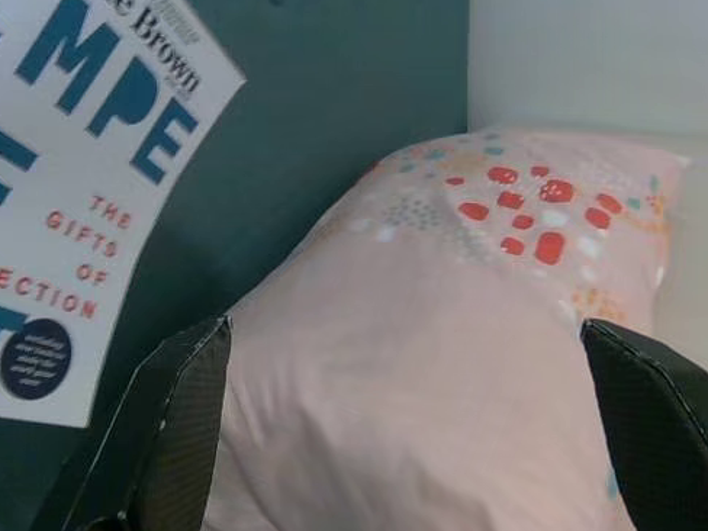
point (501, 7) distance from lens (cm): 89.7
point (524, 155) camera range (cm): 64.7
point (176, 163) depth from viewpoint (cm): 29.6
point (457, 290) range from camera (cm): 47.1
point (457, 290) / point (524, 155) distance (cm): 24.8
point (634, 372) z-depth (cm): 9.2
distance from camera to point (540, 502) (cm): 34.5
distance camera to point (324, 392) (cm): 40.8
